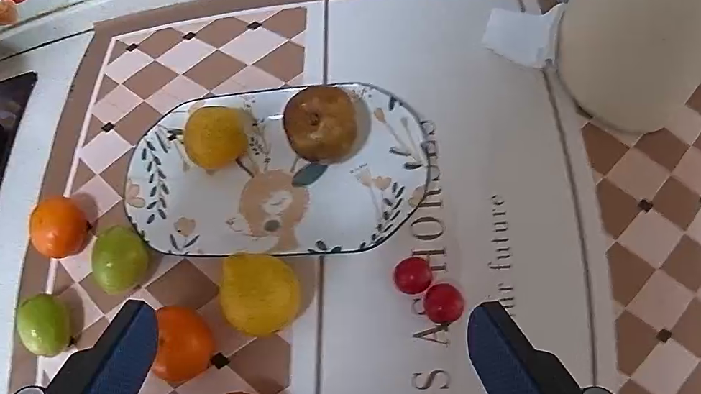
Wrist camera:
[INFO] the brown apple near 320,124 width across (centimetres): 5.9
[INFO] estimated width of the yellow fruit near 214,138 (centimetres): 5.5
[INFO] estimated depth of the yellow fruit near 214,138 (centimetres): 36.7
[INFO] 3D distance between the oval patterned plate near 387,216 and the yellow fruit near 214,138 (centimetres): 15.7
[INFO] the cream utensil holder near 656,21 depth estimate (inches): 9.4
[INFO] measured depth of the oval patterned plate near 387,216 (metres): 0.353
